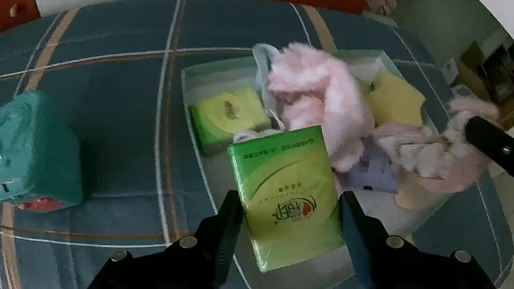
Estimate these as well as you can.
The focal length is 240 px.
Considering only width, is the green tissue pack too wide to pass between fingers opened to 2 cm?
Yes.
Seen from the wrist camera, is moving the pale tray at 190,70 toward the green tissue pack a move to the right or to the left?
Right.
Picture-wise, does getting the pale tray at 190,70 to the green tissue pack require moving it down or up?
Down.
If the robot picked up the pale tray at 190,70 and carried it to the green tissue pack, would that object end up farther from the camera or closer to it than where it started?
Closer.
